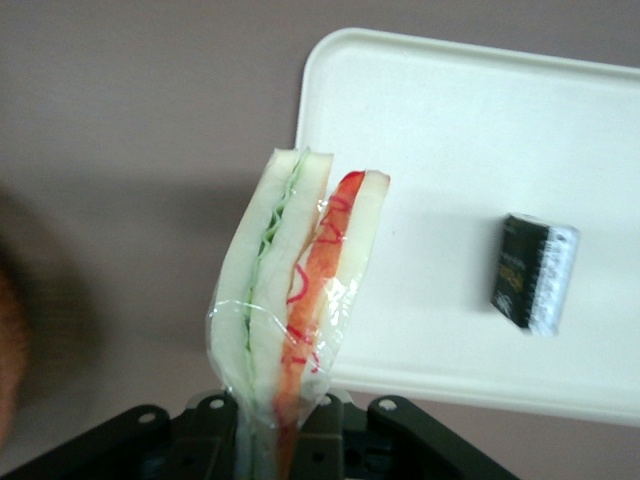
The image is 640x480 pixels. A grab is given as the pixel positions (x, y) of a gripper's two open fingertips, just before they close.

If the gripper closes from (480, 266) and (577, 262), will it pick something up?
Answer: Yes

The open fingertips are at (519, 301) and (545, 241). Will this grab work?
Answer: No

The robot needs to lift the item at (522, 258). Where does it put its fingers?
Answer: [[512, 326], [532, 209]]

